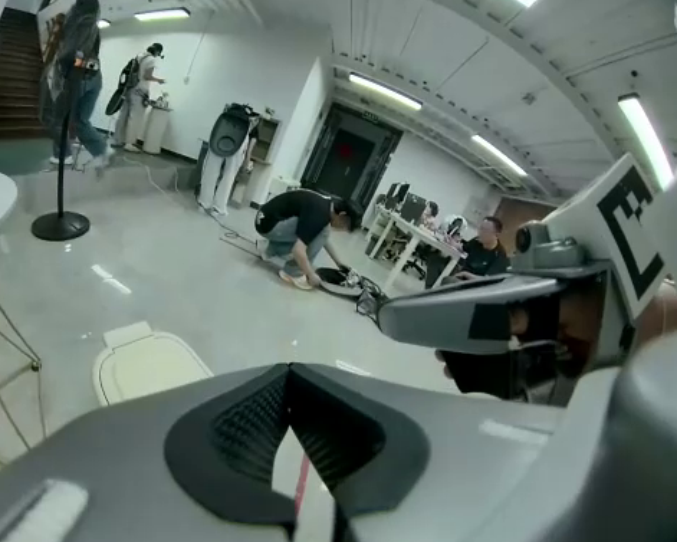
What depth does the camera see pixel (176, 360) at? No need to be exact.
0.3 metres
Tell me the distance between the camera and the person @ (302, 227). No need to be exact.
1.4 metres
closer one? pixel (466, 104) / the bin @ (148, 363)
the bin @ (148, 363)
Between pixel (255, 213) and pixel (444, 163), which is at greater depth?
pixel (444, 163)
